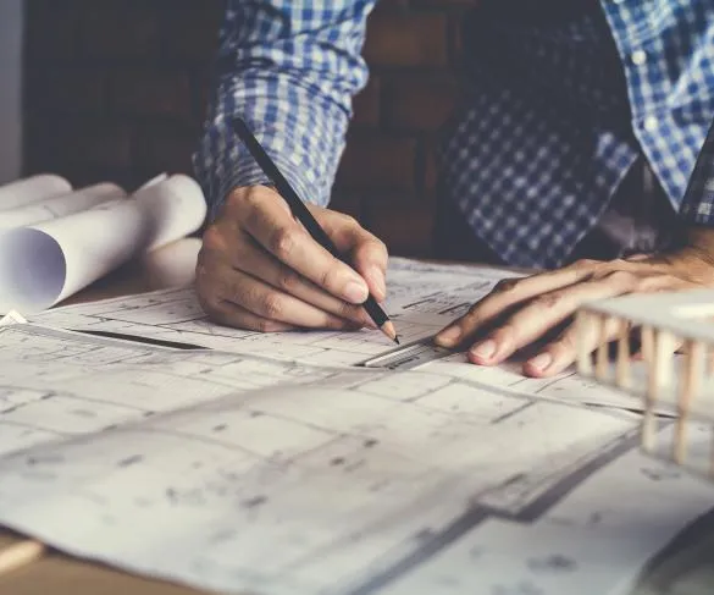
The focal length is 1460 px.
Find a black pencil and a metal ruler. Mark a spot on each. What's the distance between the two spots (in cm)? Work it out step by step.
Black pencil: pixel (306, 218), depth ≈ 85.9 cm
Metal ruler: pixel (408, 356), depth ≈ 77.1 cm
Offset in the image plane ≈ 9.6 cm
Depth offset = 85.9 − 77.1 = 8.8 cm
Straight-line distance = √(offset in the image plane² + depth offset²) = √(9.6² + 8.8²) = 13.0 cm
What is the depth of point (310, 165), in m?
1.054
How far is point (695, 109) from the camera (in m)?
1.130
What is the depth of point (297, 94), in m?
1.089
